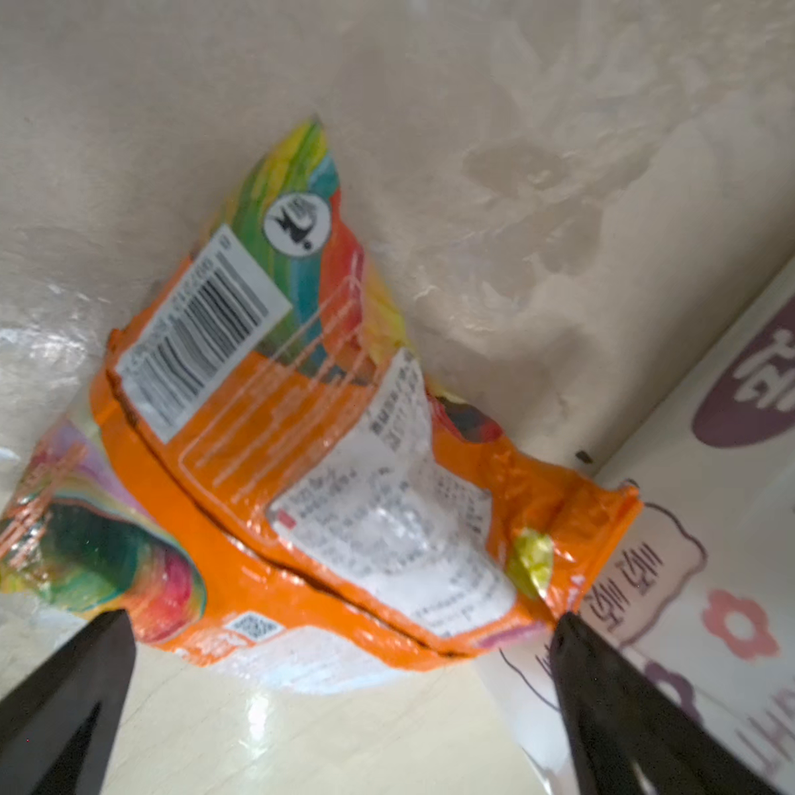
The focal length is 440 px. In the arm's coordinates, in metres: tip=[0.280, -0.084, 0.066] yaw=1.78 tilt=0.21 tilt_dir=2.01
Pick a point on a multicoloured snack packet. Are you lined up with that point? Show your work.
Multicoloured snack packet: at (320, 531)
Spot straight below the gripper: (328, 614)
Gap right in the picture ≈ -0.002 m
Gap up in the picture ≈ 0.026 m
Picture right, in the arm's axes = (cos(yaw), sin(yaw)) = (cos(1.78), sin(1.78)) = (-0.208, 0.978)
Picture up, in the arm's axes = (-sin(yaw), cos(yaw)) = (-0.978, -0.208)
Move = gap right * picture right + gap up * picture up = -0.002 * (-0.208, 0.978) + 0.026 * (-0.978, -0.208) = (-0.025, -0.007) m
Target = tip + move = (0.280, -0.084) + (-0.025, -0.007) = (0.255, -0.091) m
Length of the move = sqrt((-0.025)^2 + (-0.007)^2) = 0.026 m
Lined up (within 0.02 m)? 0.026 >= 0.02, so no
